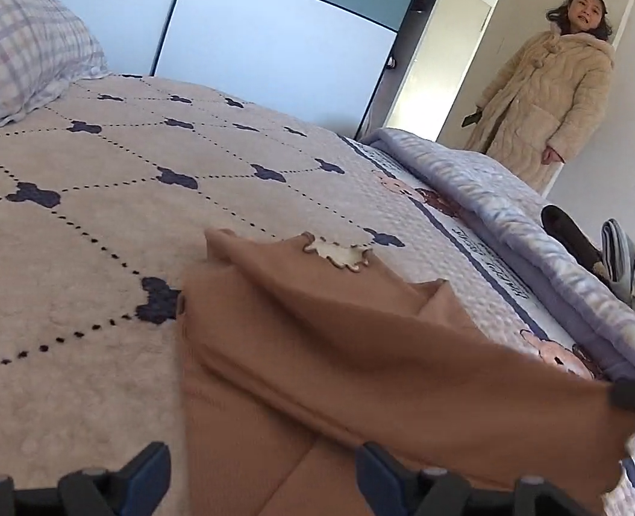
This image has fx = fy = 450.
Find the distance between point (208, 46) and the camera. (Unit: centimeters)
154.8 centimeters

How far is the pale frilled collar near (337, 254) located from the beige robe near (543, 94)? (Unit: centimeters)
165.5 centimeters

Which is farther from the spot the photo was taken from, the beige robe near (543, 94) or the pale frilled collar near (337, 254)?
The beige robe

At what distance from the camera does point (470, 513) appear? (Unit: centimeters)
8.2 centimeters

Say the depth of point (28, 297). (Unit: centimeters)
26.8 centimeters

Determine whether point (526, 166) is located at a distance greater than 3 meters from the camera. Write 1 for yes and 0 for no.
0

